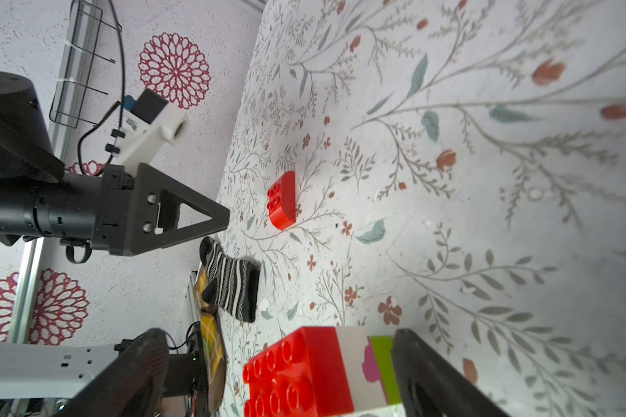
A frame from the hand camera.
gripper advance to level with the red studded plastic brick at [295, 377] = 0.7 centimeters
